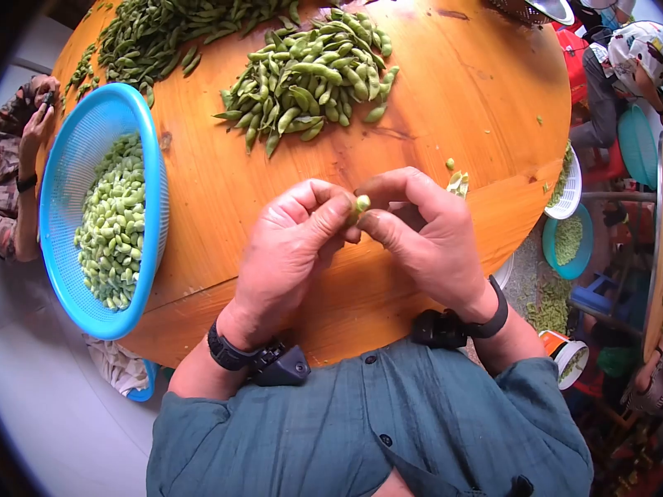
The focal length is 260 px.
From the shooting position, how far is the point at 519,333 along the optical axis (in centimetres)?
20.4

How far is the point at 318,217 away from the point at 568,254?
160.3 cm

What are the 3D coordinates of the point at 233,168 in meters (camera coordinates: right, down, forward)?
(-0.107, -0.086, 0.253)

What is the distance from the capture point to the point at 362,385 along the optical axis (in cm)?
21.2

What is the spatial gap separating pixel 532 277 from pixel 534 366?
47.80 inches

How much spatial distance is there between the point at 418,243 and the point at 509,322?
0.450 ft

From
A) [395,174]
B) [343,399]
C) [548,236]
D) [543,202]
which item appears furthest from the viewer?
[548,236]

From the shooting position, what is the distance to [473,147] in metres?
0.245

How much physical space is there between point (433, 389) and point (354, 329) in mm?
116

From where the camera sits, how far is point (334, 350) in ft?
0.927

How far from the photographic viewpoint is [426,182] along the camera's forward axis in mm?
168

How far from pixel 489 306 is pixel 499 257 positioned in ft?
0.357

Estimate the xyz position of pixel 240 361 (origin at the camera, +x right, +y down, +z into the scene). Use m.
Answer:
(-0.081, 0.098, 0.197)

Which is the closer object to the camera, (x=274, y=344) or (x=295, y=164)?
(x=274, y=344)

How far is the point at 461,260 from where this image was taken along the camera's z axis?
167 millimetres

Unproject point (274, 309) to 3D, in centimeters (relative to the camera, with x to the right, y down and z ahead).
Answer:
(-4.4, 4.7, 18.9)

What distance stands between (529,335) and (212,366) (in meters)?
0.339

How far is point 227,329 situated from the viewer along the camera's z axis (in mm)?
191

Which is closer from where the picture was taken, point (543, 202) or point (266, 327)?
point (266, 327)

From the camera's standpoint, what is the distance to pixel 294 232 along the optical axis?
7.18 inches

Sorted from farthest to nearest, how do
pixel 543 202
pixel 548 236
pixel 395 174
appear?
pixel 548 236 > pixel 543 202 > pixel 395 174

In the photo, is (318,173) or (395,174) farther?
(318,173)

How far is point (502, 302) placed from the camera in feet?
0.643
